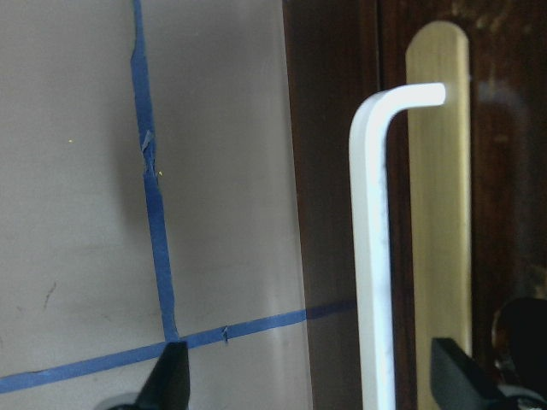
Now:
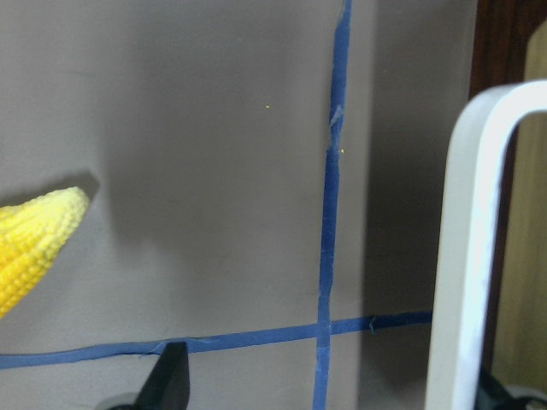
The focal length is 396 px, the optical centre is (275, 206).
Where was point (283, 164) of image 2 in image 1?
[97, 193]
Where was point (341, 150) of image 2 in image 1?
[159, 172]
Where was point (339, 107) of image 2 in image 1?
[149, 131]
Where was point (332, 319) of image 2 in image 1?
[180, 335]
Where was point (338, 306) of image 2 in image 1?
[185, 322]
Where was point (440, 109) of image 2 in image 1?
[260, 121]
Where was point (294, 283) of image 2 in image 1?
[132, 306]
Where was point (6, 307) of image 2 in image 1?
out of view
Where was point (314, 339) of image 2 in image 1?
hidden
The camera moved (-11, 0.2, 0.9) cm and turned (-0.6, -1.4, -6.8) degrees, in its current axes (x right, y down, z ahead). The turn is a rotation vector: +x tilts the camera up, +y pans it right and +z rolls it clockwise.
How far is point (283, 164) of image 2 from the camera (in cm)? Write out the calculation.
In image 1: (97, 193)
Lens distortion: small
Without the rotation = (97, 193) rotated by (0.6, 1.4, 6.8) degrees = (111, 169)
Shift in x = 111 − 283 = -172 px
Pixels from centre = 111 − 275 = -164 px
Depth = (focal length × move right − pixels from centre × move ahead) / shift = (396 × (-11) − (-164) × 0.9) / (-172) = (-4356 − (-147.6)) / (-172) = -4208.4 / (-172) = 24.5 cm
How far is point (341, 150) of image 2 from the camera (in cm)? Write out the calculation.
In image 1: (159, 172)
Lens distortion: small
Without the rotation = (159, 172) rotated by (0.6, 1.4, 6.8) degrees = (174, 155)
Shift in x = 174 − 341 = -167 px
Pixels from centre = 174 − 275 = -101 px
Depth = (focal length × move right − pixels from centre × move ahead) / shift = (396 × (-11) − (-101) × 0.9) / (-167) = (-4356 − (-90.9)) / (-167) = -4265.1 / (-167) = 25.5 cm
